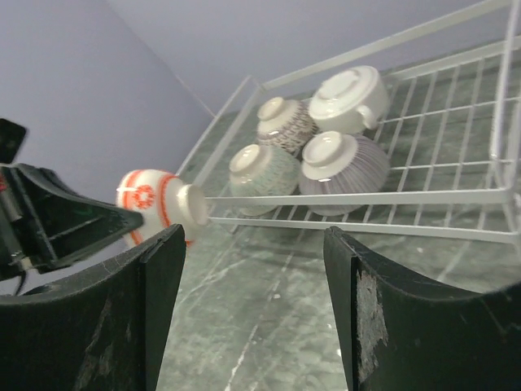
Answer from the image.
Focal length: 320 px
fingertip plane to the dish rack at (451,147): 0.210 m
the bowl at (343,163) offset from fingertips along pointing direction: 0.164 m
the dish rack at (451,147) offset left or right of the jaws: Right 0.229 m
left or right from the fingertips to the bowl at (343,163): Right
